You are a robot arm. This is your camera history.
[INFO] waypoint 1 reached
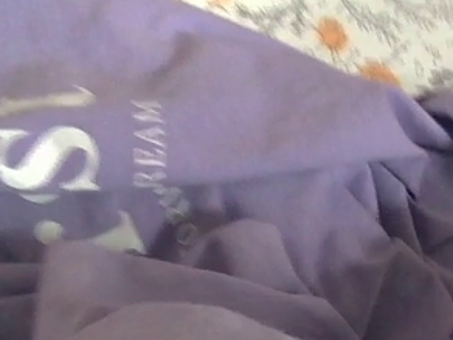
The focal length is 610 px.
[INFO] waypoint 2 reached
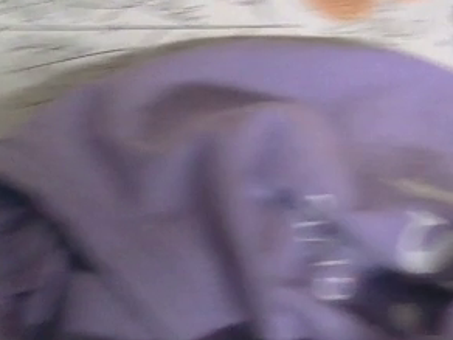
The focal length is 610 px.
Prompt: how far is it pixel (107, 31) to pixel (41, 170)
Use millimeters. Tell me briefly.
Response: Looks like 76 millimetres.

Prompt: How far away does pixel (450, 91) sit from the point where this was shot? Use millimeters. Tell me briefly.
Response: Estimated at 265 millimetres.

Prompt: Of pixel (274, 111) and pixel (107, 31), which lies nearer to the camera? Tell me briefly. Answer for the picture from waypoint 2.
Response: Should be pixel (274, 111).

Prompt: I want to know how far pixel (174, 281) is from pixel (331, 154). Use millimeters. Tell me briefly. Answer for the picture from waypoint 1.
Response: ~94 millimetres

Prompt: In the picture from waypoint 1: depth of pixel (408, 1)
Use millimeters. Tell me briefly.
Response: 383 millimetres.

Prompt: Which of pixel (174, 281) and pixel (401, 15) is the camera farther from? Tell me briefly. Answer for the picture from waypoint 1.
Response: It's pixel (401, 15).

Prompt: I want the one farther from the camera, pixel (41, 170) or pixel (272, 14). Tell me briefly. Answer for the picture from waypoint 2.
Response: Pixel (272, 14) is further.

